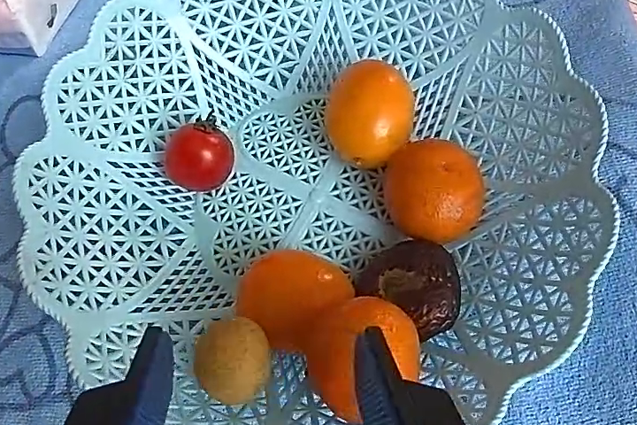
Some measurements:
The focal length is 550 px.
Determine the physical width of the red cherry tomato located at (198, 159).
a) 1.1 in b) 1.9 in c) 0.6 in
a
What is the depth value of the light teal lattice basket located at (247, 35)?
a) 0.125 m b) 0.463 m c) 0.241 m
c
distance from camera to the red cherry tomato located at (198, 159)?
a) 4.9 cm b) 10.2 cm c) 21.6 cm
c
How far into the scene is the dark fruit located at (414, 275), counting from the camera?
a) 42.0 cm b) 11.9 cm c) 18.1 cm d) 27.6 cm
c
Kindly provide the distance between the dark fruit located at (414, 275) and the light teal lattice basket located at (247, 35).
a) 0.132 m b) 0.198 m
a
